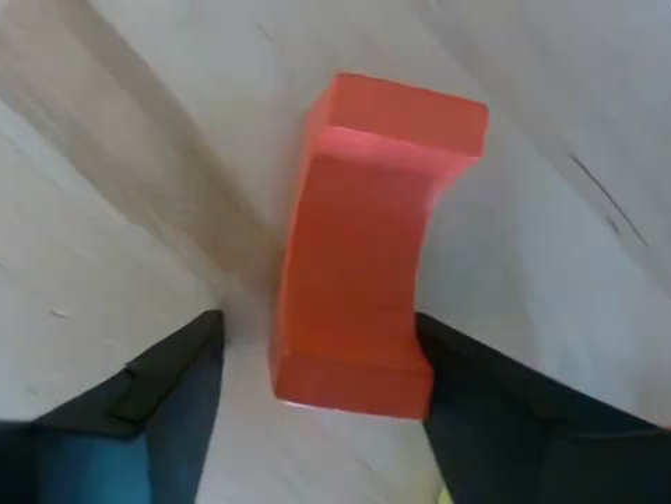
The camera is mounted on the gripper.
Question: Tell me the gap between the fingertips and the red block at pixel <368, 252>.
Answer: Straight-line range from the fingertips to the red block at pixel <368, 252>: 2.6 cm.

